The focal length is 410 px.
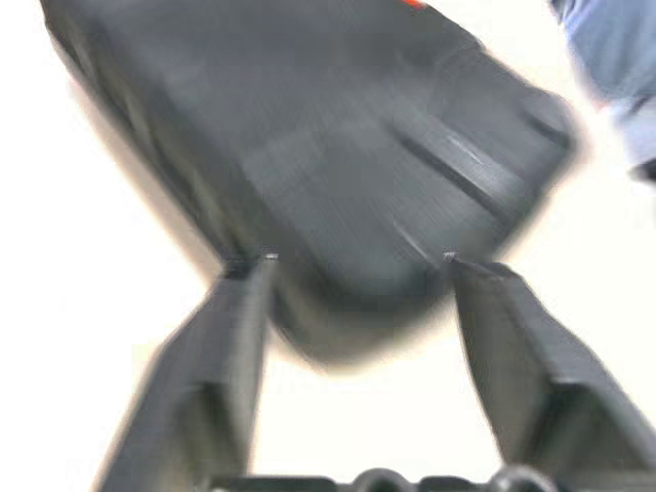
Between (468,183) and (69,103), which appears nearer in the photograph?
(468,183)

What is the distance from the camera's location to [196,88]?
14.2 centimetres

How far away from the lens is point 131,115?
157mm

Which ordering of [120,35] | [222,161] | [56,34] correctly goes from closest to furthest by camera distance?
[222,161] < [120,35] < [56,34]

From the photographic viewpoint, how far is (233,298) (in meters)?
0.077

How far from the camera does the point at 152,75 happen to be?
0.145 metres

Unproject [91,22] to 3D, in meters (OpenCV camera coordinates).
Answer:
(-0.094, -0.090, 0.159)

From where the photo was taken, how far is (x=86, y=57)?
169 mm

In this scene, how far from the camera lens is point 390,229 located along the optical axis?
0.393 ft

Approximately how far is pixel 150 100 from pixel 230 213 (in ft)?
0.181

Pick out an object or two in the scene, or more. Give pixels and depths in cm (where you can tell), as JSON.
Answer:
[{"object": "black tool case", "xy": [306, 145], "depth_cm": 13.5}, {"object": "pale table", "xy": [82, 268]}]

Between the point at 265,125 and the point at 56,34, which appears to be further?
the point at 56,34

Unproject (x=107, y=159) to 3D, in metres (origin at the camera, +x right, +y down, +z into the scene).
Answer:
(-0.093, -0.037, 0.170)

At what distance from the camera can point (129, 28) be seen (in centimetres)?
15.5

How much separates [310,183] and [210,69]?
63mm

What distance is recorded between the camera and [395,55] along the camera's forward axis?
161 mm

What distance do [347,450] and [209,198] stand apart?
97 mm
